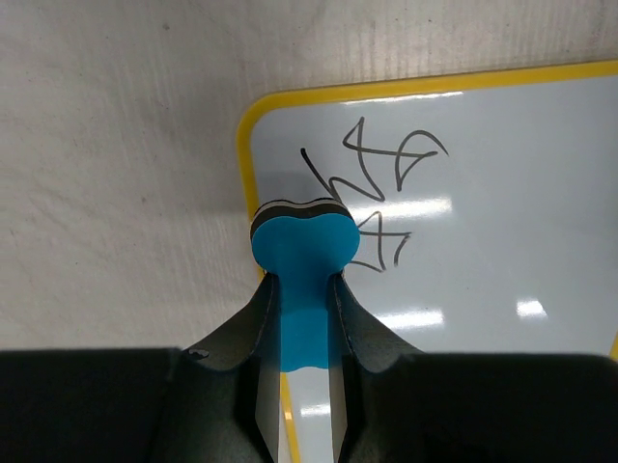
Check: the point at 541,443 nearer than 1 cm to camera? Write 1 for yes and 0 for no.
0
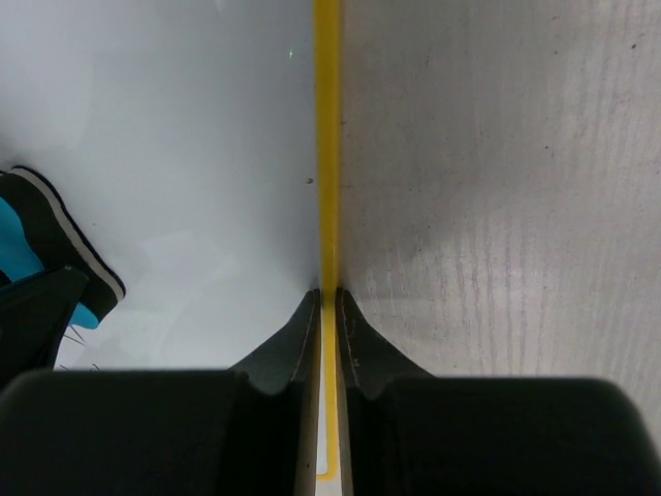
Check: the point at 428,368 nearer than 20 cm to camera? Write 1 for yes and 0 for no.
1
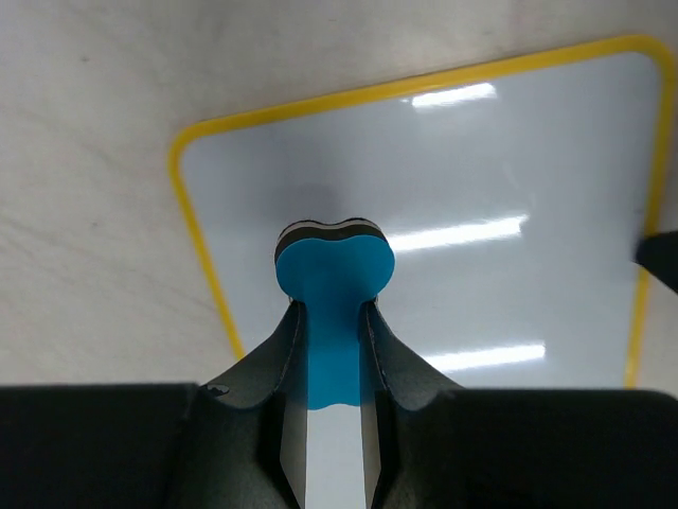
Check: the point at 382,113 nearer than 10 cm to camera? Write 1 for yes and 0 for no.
0
